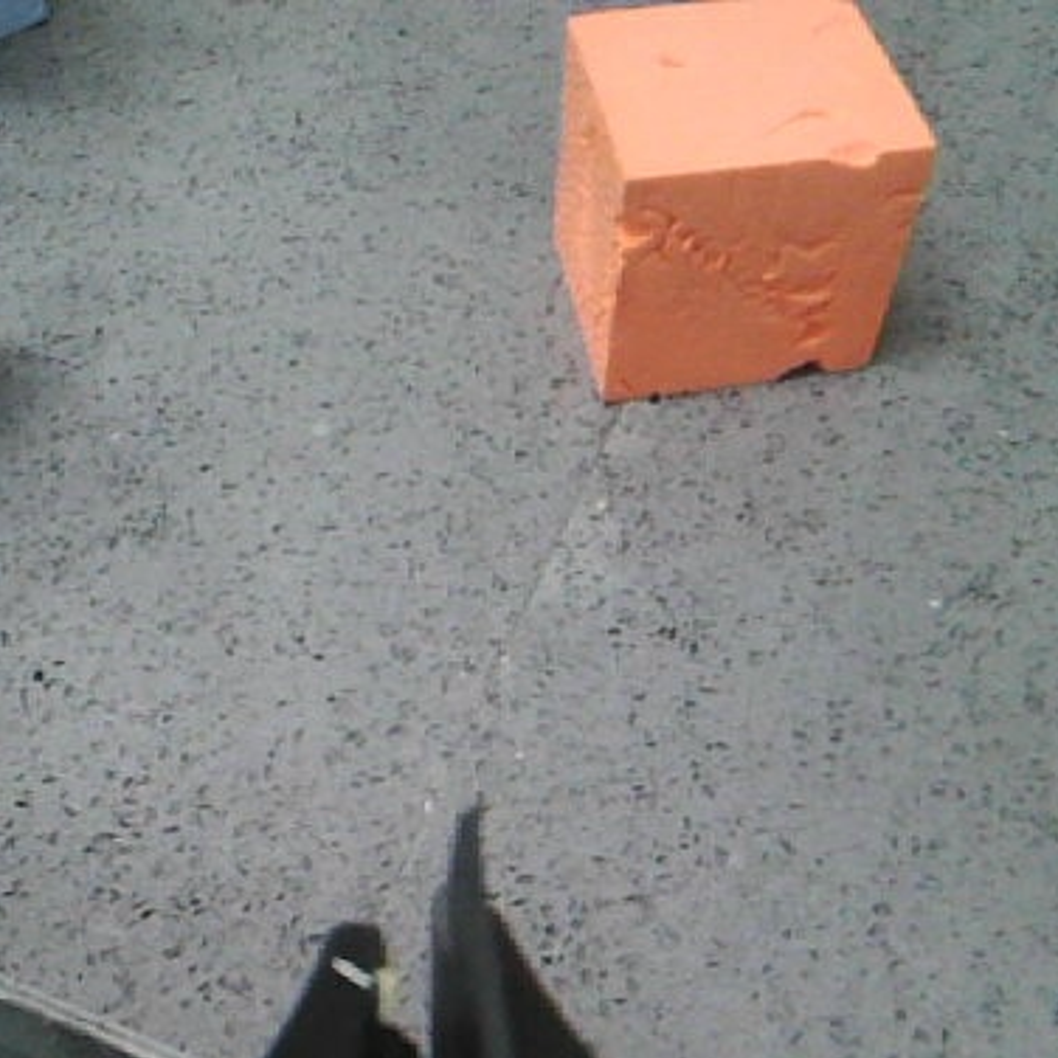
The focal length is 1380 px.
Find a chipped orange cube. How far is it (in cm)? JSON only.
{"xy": [749, 142], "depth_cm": 27.5}
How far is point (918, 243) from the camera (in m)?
0.346
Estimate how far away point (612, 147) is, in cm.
27.9
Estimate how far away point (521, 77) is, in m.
0.396
